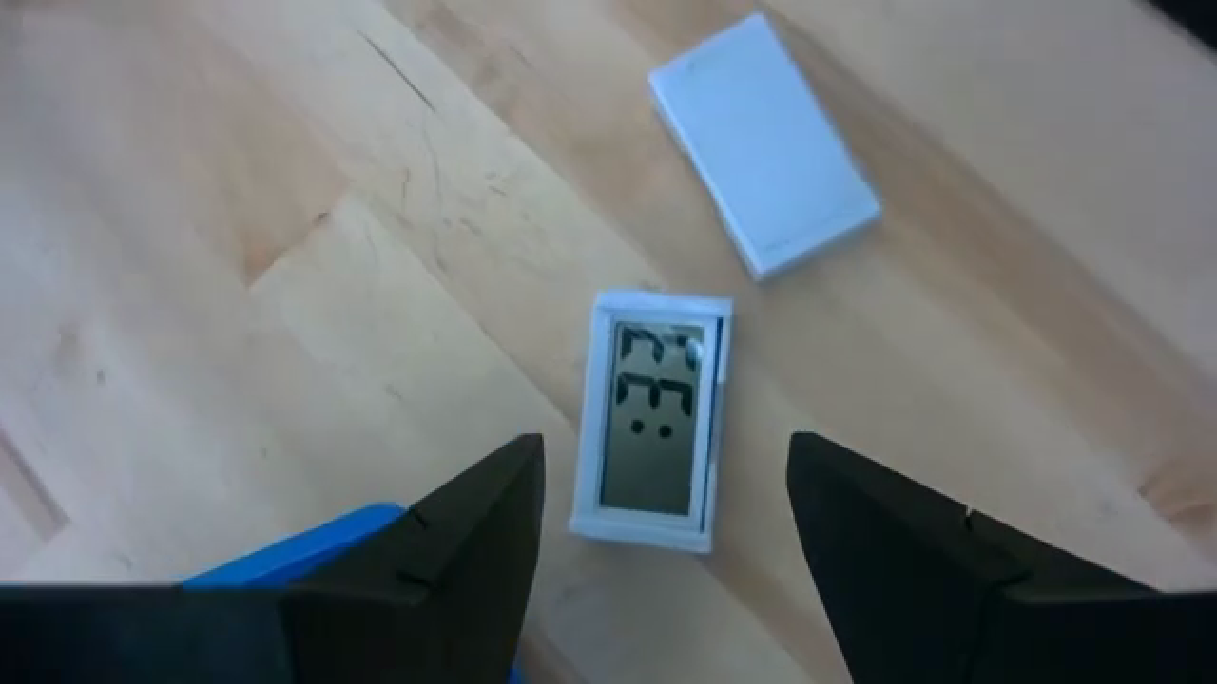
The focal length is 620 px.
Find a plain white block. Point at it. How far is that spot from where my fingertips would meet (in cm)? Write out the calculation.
Where the fingertips would meet: at (671, 455), depth ≈ 11.0 cm
Plain white block: at (750, 124), depth ≈ 15.2 cm
Forward = object depth − fingertip depth = 15.2 − 11.0 = 4.2 cm
Right of the fingertips ≈ 2.4 cm
Down from the fingertips ≈ -7.4 cm
Total distance = √(forward² + right² + down²) = √(4.2² + 2.4² + (-7.4)²) = 8.8 cm
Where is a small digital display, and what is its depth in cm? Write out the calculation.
Position in the image: (656, 350)
Edge pixels: (644, 509), (660, 324)
Span in pixels = √((660 − 644)² + (509 − 324)²) = 186 px
Real span ≈ 4.6 cm
Distance = focal length × real span ÷ span in pixels = 620 × 4.6 ÷ 186 = 15.3 cm
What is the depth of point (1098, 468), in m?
0.15
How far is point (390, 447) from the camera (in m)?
0.17
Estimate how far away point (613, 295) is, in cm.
15.4
